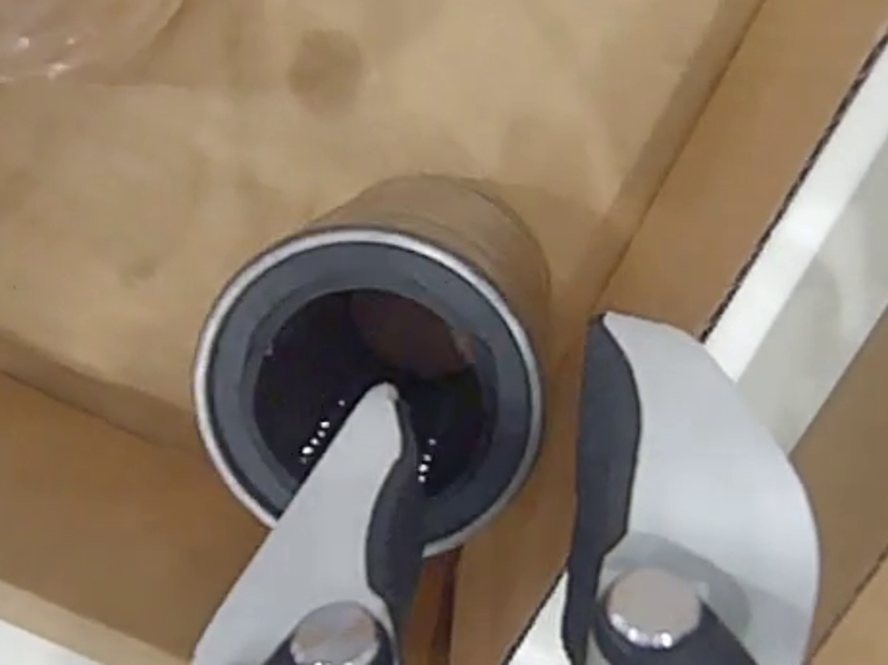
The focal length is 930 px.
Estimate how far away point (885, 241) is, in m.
0.19
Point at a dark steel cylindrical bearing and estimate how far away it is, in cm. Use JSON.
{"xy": [417, 286], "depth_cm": 12.6}
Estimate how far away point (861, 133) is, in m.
0.18
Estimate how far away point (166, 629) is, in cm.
15.4
